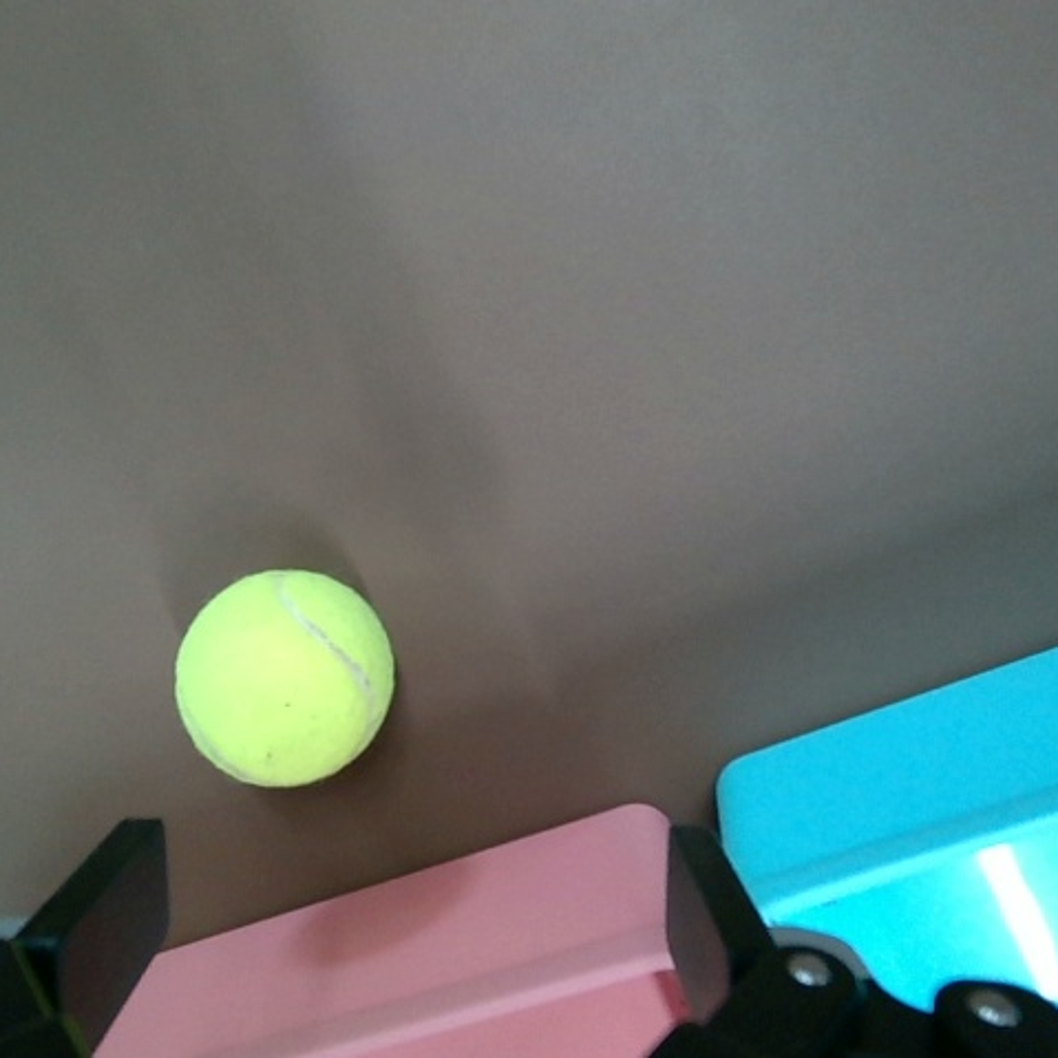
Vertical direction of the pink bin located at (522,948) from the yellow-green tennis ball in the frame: down
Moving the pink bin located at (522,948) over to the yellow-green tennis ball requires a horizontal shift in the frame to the left.
